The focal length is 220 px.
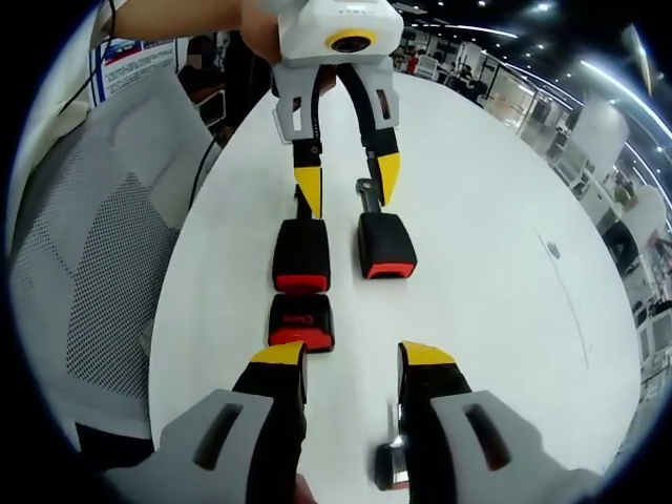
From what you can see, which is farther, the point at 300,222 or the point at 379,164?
the point at 300,222

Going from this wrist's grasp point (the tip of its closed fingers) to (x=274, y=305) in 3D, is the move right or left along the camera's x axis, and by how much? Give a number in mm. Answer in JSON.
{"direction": "left", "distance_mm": 54}

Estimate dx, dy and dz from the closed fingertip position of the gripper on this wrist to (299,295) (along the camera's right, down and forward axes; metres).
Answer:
(-0.038, -0.028, 0.047)

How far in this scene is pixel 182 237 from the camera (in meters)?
0.214

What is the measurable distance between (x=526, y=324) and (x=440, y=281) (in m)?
0.142

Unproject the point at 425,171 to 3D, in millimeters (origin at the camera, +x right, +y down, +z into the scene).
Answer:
(146, -143, 357)

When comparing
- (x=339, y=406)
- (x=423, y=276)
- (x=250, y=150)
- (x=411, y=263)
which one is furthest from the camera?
(x=250, y=150)

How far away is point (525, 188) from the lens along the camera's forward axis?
16.90 inches

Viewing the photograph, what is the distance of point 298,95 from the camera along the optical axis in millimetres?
132

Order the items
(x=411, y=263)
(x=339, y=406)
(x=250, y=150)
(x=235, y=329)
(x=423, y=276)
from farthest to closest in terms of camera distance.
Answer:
1. (x=250, y=150)
2. (x=423, y=276)
3. (x=411, y=263)
4. (x=235, y=329)
5. (x=339, y=406)

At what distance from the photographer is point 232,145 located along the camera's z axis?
0.340 metres

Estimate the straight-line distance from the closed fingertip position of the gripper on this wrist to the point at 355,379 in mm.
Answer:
51

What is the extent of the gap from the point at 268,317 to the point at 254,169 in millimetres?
228

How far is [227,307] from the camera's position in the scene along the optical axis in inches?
7.03

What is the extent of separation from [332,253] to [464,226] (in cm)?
20.0

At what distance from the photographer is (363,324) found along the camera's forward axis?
188 mm

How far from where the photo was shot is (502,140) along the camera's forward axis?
589mm

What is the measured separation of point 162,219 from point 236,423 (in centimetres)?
27.9

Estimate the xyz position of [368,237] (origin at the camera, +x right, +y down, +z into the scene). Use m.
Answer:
(0.024, -0.014, 0.209)

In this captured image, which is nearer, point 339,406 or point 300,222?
point 339,406

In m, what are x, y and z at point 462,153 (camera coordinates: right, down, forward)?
(0.285, -0.235, 0.440)

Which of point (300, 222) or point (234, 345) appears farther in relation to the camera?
point (300, 222)

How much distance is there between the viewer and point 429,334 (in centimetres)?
18.8

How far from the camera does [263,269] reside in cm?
20.7

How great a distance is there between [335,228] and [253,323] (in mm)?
134

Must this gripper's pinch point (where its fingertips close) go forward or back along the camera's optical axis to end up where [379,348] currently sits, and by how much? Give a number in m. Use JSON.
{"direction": "forward", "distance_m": 0.051}

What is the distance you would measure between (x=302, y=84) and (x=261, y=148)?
9.65 inches
